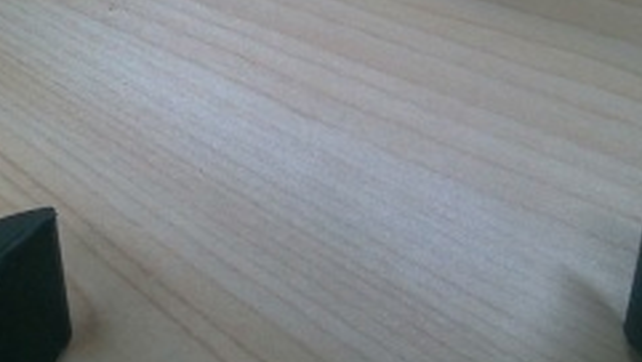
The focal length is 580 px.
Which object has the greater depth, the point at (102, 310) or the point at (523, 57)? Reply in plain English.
Measured from the camera, the farther of the point at (102, 310) and the point at (523, 57) is the point at (523, 57).
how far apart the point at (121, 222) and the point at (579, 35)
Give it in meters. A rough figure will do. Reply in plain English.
The point at (121, 222) and the point at (579, 35) are 0.11 m apart.
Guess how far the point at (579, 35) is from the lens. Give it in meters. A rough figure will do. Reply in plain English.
The z-distance from the camera to the point at (579, 35) is 0.14 m.
